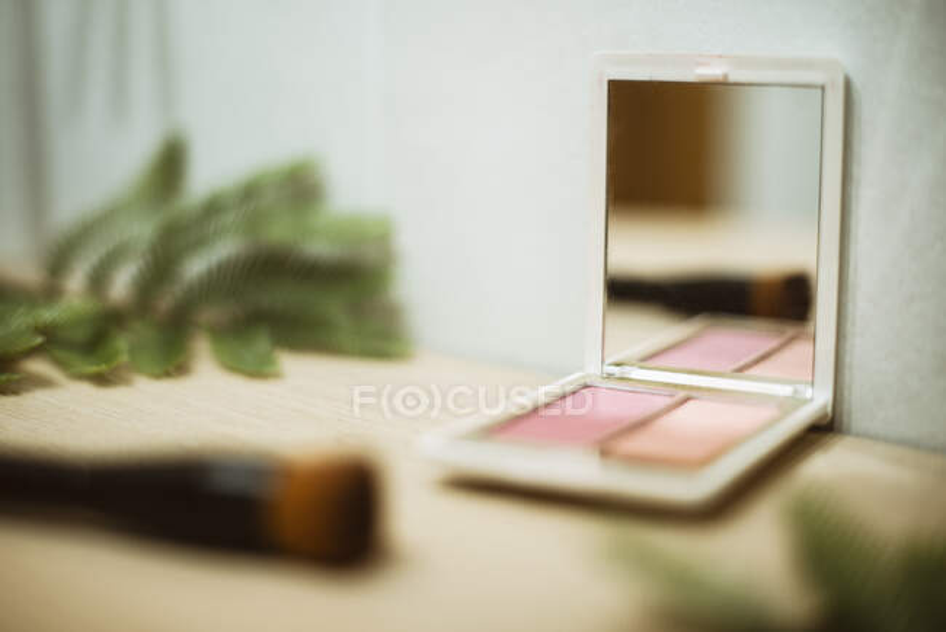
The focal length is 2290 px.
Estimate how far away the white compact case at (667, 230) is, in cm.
57.4
